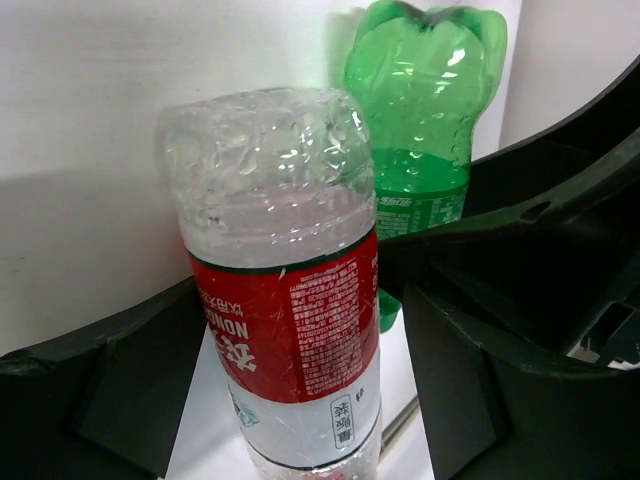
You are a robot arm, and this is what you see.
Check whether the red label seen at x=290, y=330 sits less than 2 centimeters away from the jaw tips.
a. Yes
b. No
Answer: b
